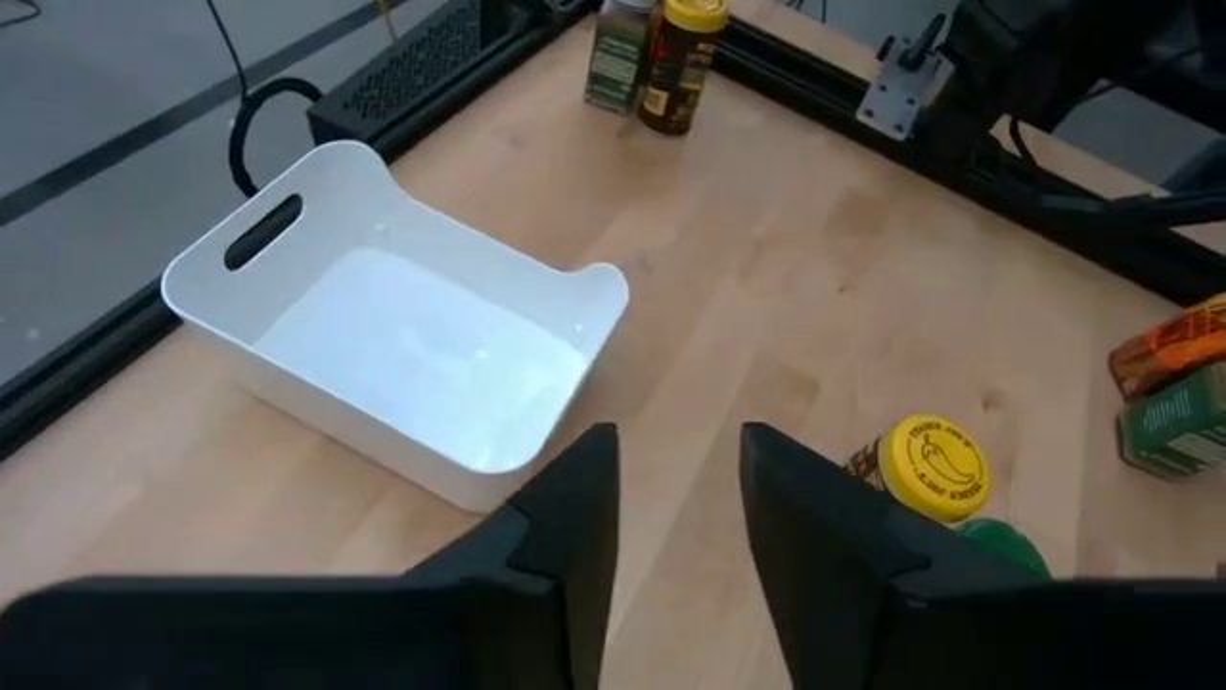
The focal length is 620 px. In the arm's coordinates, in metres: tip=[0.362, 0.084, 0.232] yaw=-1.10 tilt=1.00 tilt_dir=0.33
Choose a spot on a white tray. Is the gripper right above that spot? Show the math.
White tray: pixel (407, 332)
Where the gripper would land: (535, 679)
Gap right in the picture ≈ -0.094 m
Gap up in the picture ≈ 0.185 m
Picture right, in the arm's axes = (cos(yaw), sin(yaw)) = (cos(-1.10), sin(-1.10)) = (0.454, -0.891)
Picture up, in the arm's axes = (-sin(yaw), cos(yaw)) = (0.891, 0.454)
Move = gap right * picture right + gap up * picture up = -0.094 * (0.454, -0.891) + 0.185 * (0.891, 0.454) = (0.122, 0.168) m
Target = tip + move = (0.362, 0.084) + (0.122, 0.168) = (0.484, 0.252) m
Distance to move = sqrt(0.122^2 + 0.168^2) = 0.208 m
Lined up (within 0.02 m)? 0.208 >= 0.02, so no
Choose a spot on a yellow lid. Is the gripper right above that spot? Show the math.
Yellow lid: pixel (933, 462)
Where the gripper would land: (535, 679)
Gap right in the picture ≈ 0.161 m
Gap up in the picture ≈ 0.075 m
Picture right, in the arm's axes = (cos(yaw), sin(yaw)) = (cos(-1.10), sin(-1.10)) = (0.454, -0.891)
Picture up, in the arm's axes = (-sin(yaw), cos(yaw)) = (0.891, 0.454)
Move = gap right * picture right + gap up * picture up = 0.161 * (0.454, -0.891) + 0.075 * (0.891, 0.454) = (0.140, -0.109) m
Target = tip + move = (0.362, 0.084) + (0.140, -0.109) = (0.502, -0.025) m
Distance to move = sqrt(0.140^2 + (-0.109)^2) = 0.177 m
Lined up (within 0.02 m)? 0.177 >= 0.02, so no
